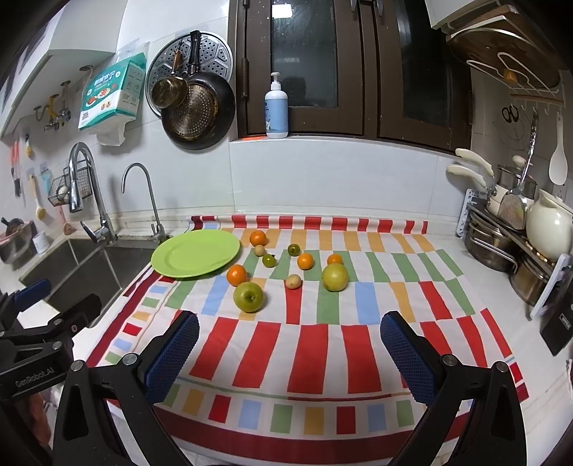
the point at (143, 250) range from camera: 0.568 metres
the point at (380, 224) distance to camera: 0.584 metres
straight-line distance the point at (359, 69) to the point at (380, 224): 0.459 metres
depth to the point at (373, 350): 0.276 metres
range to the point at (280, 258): 0.491 metres
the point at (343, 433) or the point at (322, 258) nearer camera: the point at (343, 433)
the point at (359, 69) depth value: 0.449 metres
